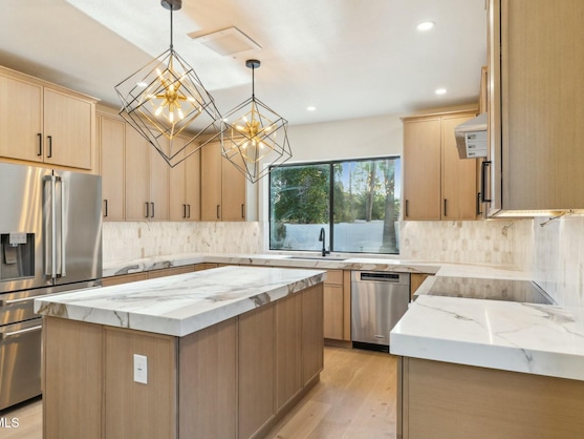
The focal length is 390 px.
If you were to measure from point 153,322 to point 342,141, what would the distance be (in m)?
3.77

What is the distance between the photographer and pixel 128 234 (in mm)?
4572

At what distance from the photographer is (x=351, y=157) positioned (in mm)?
4820

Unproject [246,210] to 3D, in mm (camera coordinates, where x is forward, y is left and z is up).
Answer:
(5150, 606, 118)

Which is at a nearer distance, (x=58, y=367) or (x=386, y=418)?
(x=58, y=367)

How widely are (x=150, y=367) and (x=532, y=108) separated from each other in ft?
5.41

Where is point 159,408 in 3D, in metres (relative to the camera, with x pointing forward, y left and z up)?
(1.60, 0.55, -0.79)

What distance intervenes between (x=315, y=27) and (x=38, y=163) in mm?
2359

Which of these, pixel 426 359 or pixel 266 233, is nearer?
pixel 426 359

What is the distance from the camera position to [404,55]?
297 cm

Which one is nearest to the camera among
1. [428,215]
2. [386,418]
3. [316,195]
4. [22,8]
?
[22,8]

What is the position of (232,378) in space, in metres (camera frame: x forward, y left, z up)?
(1.95, 0.30, -0.80)

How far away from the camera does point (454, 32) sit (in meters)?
2.61

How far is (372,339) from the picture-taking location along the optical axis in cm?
404

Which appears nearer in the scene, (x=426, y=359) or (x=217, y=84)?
(x=426, y=359)

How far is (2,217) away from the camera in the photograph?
2629mm

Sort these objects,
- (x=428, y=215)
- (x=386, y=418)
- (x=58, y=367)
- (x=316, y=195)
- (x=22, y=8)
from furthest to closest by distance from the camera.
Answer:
(x=316, y=195), (x=428, y=215), (x=386, y=418), (x=22, y=8), (x=58, y=367)

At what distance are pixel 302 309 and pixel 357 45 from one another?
6.37 feet

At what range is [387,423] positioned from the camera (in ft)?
8.47

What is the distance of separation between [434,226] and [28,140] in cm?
401

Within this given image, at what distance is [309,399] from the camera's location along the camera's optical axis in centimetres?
290

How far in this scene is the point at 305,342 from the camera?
2.88 meters

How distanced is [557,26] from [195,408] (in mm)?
1852
